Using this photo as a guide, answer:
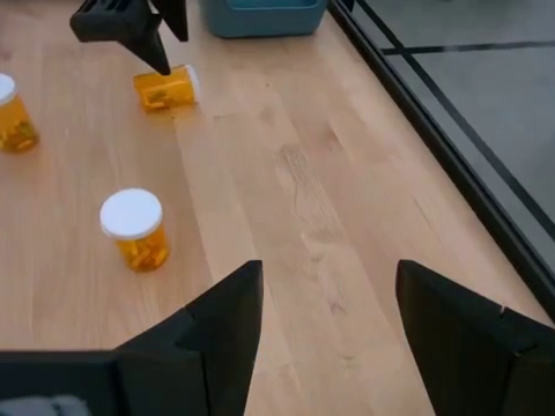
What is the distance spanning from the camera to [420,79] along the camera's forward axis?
2.07 meters

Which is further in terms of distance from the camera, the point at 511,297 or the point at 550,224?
the point at 550,224

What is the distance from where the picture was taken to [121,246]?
12.03 inches

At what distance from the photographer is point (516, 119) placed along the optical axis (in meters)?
1.95

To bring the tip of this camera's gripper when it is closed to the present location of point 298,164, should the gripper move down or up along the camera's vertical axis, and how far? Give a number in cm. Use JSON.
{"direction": "up", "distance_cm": 6.8}

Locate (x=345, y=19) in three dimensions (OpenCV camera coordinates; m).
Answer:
(0.111, -0.309, 0.607)

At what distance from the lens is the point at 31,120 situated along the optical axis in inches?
16.56

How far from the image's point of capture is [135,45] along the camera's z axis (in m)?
0.36

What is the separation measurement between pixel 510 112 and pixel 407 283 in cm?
232.2

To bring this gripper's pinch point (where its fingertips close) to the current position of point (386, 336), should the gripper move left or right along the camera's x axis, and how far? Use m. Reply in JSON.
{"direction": "right", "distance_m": 0.080}

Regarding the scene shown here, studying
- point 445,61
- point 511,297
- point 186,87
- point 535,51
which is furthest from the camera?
point 535,51

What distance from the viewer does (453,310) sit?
0.07 meters

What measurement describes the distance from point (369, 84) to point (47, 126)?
1.344 feet

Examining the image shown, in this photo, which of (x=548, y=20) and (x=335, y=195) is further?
(x=548, y=20)

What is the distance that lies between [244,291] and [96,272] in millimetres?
287

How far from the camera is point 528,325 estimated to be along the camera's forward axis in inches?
2.54

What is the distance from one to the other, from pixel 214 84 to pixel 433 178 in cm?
30.0

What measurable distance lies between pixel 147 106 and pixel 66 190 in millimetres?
135

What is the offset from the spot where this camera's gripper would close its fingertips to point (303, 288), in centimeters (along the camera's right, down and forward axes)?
(0.9, 5.4, 22.9)

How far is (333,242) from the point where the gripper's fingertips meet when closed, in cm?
26.5

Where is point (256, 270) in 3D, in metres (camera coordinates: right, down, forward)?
(-0.005, 0.016, 0.098)

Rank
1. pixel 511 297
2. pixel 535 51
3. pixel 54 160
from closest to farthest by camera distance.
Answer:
pixel 511 297, pixel 54 160, pixel 535 51

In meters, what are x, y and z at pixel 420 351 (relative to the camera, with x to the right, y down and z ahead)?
(0.035, 0.035, 0.089)

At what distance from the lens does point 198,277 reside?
333mm

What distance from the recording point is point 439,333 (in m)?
0.08

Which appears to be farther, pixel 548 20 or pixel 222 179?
pixel 548 20

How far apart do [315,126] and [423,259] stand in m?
0.21
